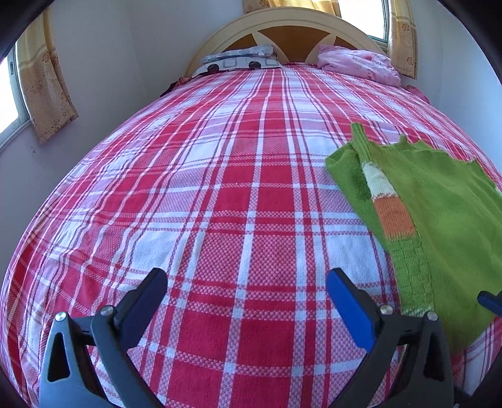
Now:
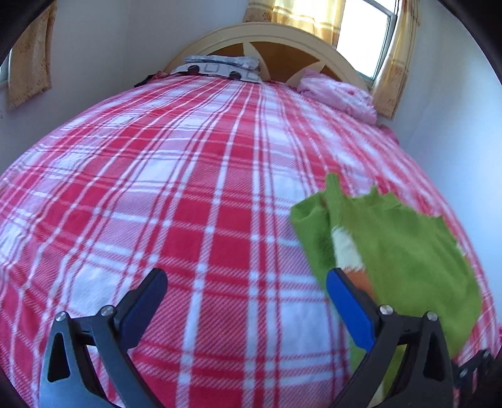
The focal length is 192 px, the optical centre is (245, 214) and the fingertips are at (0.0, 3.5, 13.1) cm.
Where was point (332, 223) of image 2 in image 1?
[361, 161]
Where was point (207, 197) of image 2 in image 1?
[249, 162]
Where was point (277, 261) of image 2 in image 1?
[318, 202]
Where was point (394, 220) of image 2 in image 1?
[427, 161]
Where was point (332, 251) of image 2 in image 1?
[366, 186]
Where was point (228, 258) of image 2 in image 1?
[274, 204]
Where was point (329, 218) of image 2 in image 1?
[358, 157]
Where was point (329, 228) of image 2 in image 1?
[360, 166]
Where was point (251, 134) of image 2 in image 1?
[280, 109]
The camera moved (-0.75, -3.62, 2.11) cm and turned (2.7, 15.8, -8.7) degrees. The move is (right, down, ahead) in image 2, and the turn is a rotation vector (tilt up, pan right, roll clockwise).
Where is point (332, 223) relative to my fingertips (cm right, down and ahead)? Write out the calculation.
In image 1: (361, 161)
Lens distortion: too large to triangulate
Depth by eye: about 16.0 cm
Right of the camera: about 7.8 cm
Down from the camera: about 0.8 cm
Offset = (right, down, depth) - fingertips = (7.8, 0.8, 16.0) - (0.0, 3.5, 13.1) = (7.8, -2.7, 2.9) cm
Is that point where the fingertips would close? no
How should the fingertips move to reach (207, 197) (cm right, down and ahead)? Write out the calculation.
In image 1: (249, 162)
Lens distortion: small
With the camera's turn undone = (249, 162) rotated by (-2.7, -15.8, 8.7) degrees = (203, 167)
Parallax in y = 167 - 197 = -30 px
Pixels from centre = 167 - 214 = -47 px
Depth = (focal length * move down - pixels from centre * move ahead) / parallax = (192 * (-3.62) - (-47) * 2.11) / (-30) = (-695.04 - (-99.17)) / (-30) = -595.87 / (-30) = 19.9 cm
Right of the camera = (x - centre x) * depth / focal length = (207 - 245) * 19.9 / 192 = -3.9 cm
Down from the camera = (y - centre y) * depth / focal length = (197 - 214) * 19.9 / 192 = -1.8 cm
Offset = (right, down, depth) - fingertips = (-3.9, -1.8, 19.9) - (0.0, 3.5, 13.1) = (-3.9, -5.3, 6.8) cm
Is that point where the fingertips would close? no
